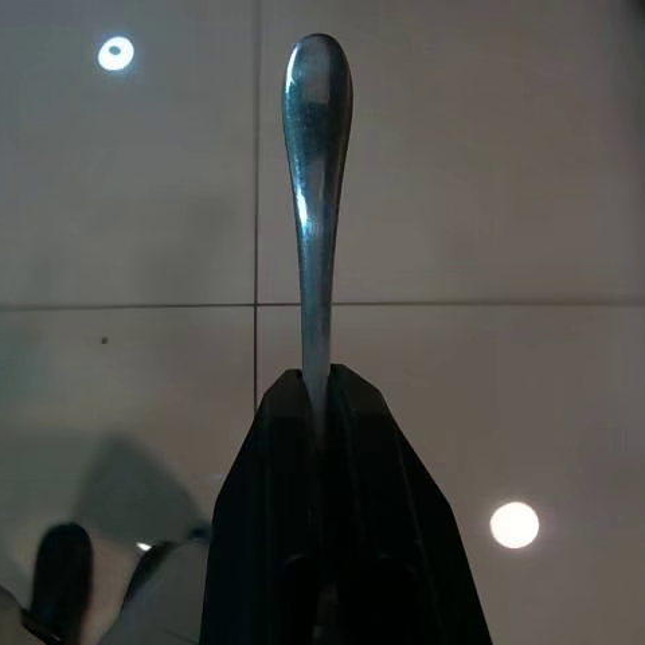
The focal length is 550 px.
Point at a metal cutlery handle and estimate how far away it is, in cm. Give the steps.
Position in the image: (315, 176)
Edge pixels: (317, 34), (317, 414)
Size in pixels = 414 − 34 = 380 px
True size ≈ 7.3 cm
Distance from the camera = focal length × true size ÷ size in pixels = 550 × 7.3 ÷ 380 = 10.6 cm
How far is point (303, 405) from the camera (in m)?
0.087
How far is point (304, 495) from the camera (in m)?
0.072
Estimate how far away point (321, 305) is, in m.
0.104
